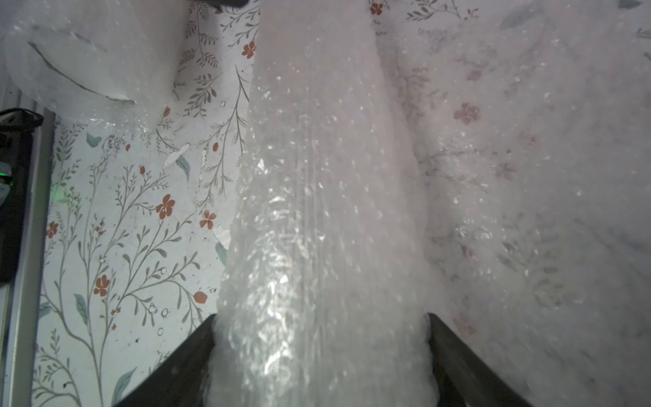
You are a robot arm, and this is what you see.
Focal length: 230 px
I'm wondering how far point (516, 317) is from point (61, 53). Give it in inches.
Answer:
15
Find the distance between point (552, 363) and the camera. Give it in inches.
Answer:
5
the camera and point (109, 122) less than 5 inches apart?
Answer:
no
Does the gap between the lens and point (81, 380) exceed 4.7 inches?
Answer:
yes
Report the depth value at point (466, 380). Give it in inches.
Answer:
3
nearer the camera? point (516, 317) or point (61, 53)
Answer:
point (516, 317)
